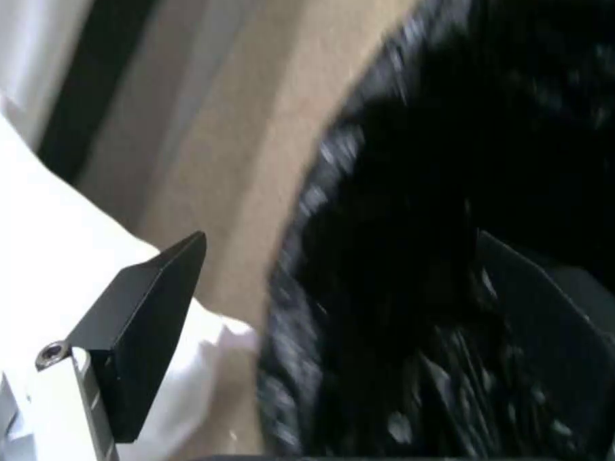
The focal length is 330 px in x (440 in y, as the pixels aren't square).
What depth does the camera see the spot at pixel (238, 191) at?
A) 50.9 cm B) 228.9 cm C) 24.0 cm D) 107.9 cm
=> A)
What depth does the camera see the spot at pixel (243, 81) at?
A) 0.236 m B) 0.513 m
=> B)
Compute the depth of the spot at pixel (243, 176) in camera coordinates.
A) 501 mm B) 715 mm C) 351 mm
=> A)
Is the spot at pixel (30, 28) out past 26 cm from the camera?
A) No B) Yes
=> A)
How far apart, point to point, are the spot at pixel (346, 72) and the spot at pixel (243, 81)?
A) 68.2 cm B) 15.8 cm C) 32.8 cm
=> B)
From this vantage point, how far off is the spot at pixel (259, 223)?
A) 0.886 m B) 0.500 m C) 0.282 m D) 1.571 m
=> B)
